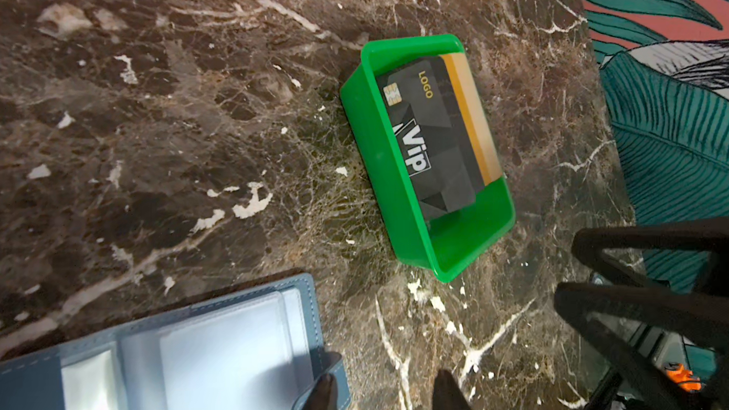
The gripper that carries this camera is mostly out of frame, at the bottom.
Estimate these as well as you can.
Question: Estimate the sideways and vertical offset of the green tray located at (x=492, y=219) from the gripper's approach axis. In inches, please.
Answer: Right 3.2 in, down 1.7 in

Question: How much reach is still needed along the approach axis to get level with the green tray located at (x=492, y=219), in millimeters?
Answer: About 150 mm

